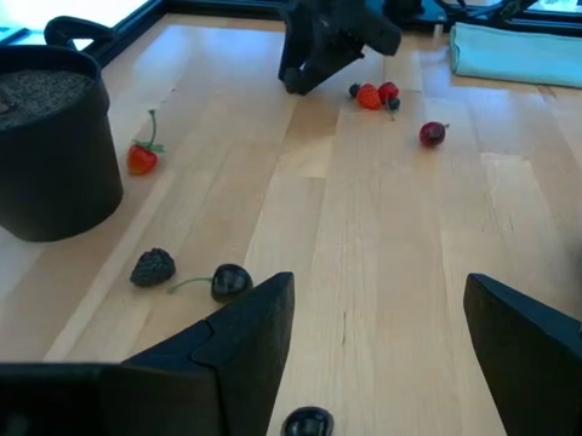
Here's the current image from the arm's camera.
fingertips—the small strawberry at 142,153 distance?
Answer:
0.290 metres
The blackberry at 153,271, left or right of the fingertips, and how much?
Answer:
0.132 metres left
Tell me whether the black plant pot at 36,170 is left or right of the end effector.
Answer:
left
What's the vertical misalignment between the gripper heading and the black plant pot at 36,170, seen in the wrist cam?
Answer:
0.006 metres up
I want to know how far the black plant pot at 36,170 is from the camera.
Answer:
0.229 metres
Please say if the green stem at 201,279 is on the left or right of the tool.
Answer:
left
